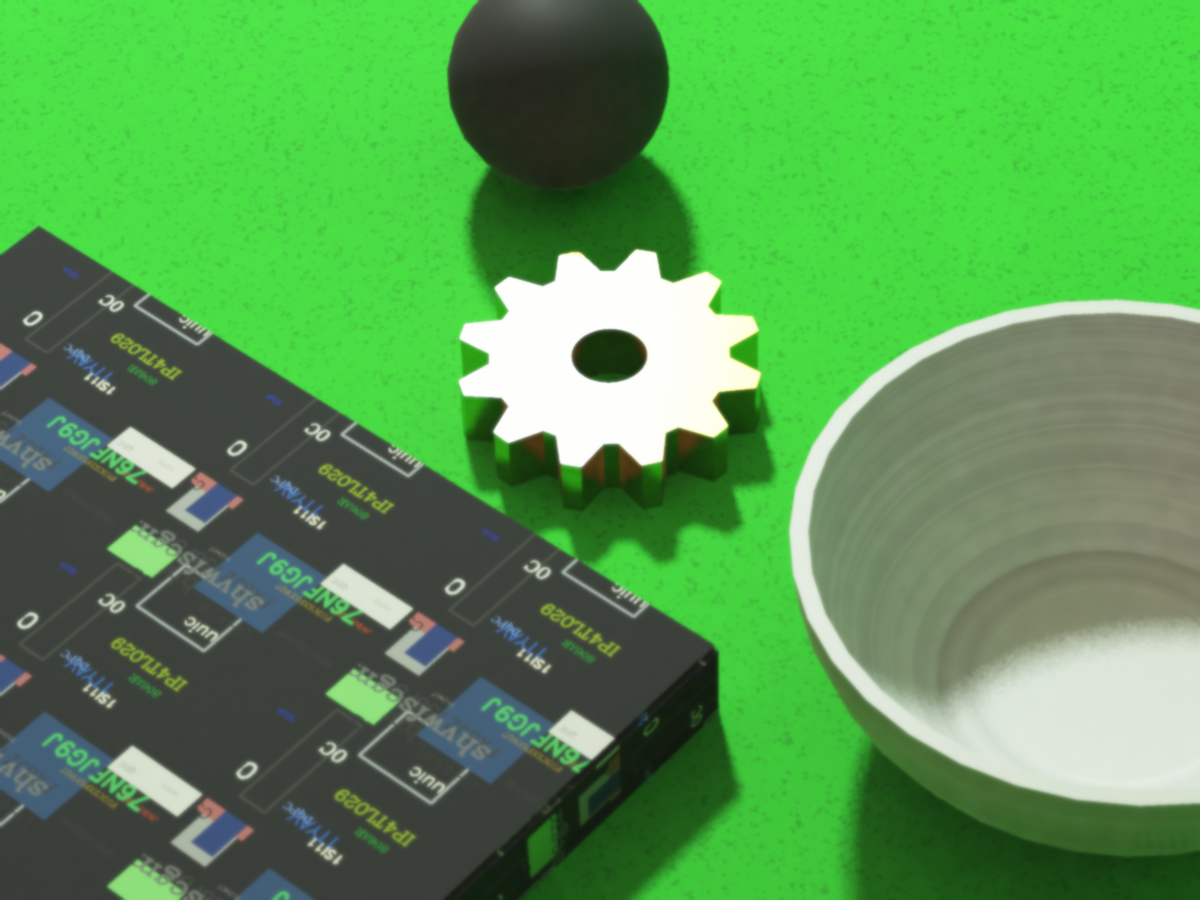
Prompt: Can you tell how far the gear at column 616, row 422 is from the camera?
Response: 0.731 m

Prompt: What's the camera depth reading for the ball at column 558, row 87?
Response: 0.760 m

Prompt: Estimate depth: the surface at column 216, row 222.
Response: 0.787 m

Prompt: If I'm looking through this camera, how far away is the surface at column 759, row 364?
Response: 0.757 m

Prompt: Looking at this photo, what's the depth of the surface at column 245, row 796?
Response: 0.669 m

Prompt: what depth is the surface at column 441, row 823 at
Response: 0.664 m

Prompt: Check whether the distance from the camera to the surface at column 733, row 450 exceeds 0.4 m. Reply YES or NO.
Response: YES

Prompt: Guess how far the surface at column 771, row 589 is from the lens.
Response: 0.719 m

